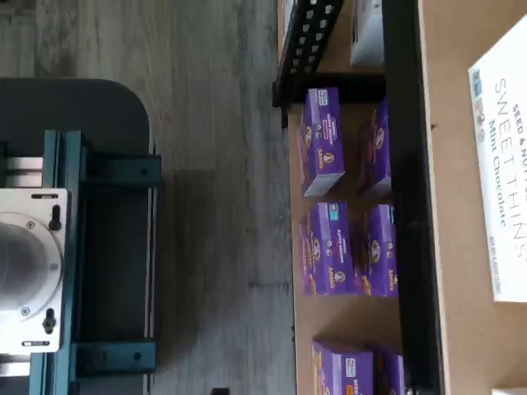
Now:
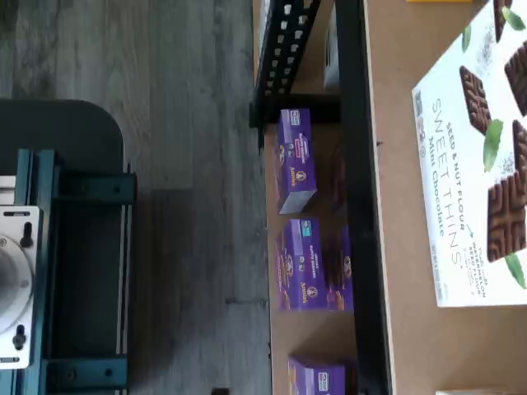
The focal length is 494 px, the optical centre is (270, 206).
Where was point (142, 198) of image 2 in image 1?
[166, 180]
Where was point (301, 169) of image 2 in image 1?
[329, 150]
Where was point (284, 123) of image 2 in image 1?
[312, 102]
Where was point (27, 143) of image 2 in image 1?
[52, 124]
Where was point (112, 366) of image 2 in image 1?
[141, 350]
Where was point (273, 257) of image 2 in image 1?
[298, 240]
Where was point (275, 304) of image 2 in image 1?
[299, 287]
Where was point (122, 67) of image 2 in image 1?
[143, 46]
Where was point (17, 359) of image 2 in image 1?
[47, 342]
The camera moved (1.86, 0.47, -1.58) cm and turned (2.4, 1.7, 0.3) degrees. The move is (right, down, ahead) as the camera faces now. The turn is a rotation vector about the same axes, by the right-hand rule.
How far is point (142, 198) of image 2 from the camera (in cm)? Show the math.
In image 1: (166, 180)
Lens distortion: small
Corrected for the turn = (166, 180) rotated by (-2.4, -1.7, -0.3) degrees = (151, 201)
Parallax in x = 151 − 142 = 9 px, too small to triangulate
Depth by eye ≈ 101.0 cm
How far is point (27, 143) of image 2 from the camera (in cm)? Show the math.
In image 1: (52, 124)
Lens distortion: small
Corrected for the turn = (52, 124) rotated by (-2.4, -1.7, -0.3) degrees = (35, 145)
Parallax in x = 35 − 27 = 8 px, too small to triangulate
Depth by eye ≈ 68.6 cm
